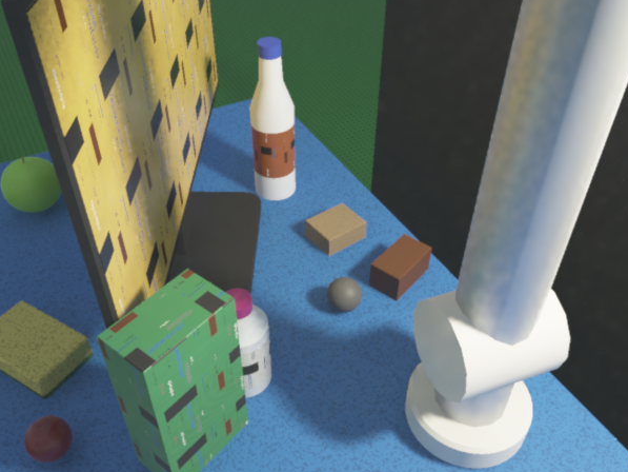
closer one? the monitor near (132,105) / the bottle near (272,126)
Tell me briefly.
The monitor is in front.
Compute the norm of the vector from the monitor near (132,105) to the bottle near (272,126). Round it. Tell me briefly.
It comes to 32 cm.
Tell me how far into the scene the box near (400,267) sits, measured from the camera. Round it. Tell me briefly.
That's 78 cm.
Note to self: check how much farther point (506,134) is from the camera than point (552,44). Round it. Tell me briefly.
6 cm behind.
